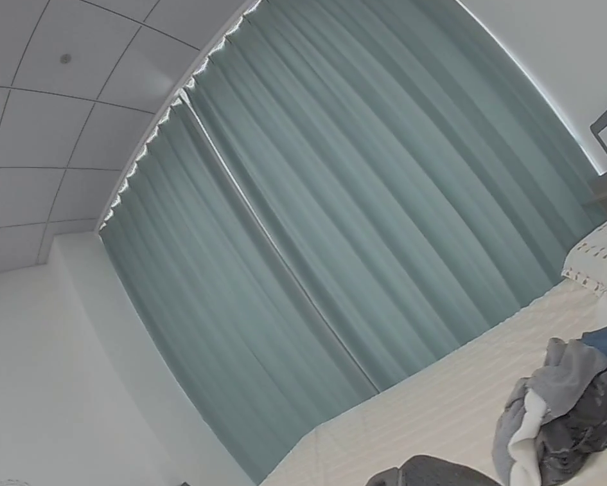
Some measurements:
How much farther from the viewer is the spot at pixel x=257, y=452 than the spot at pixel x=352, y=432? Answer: 128 cm
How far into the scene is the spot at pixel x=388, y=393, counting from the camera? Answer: 140 cm
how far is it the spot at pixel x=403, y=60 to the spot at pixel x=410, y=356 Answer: 167 cm
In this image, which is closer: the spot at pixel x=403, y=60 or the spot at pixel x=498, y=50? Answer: the spot at pixel x=498, y=50
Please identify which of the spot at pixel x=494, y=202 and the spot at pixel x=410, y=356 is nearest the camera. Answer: the spot at pixel x=494, y=202
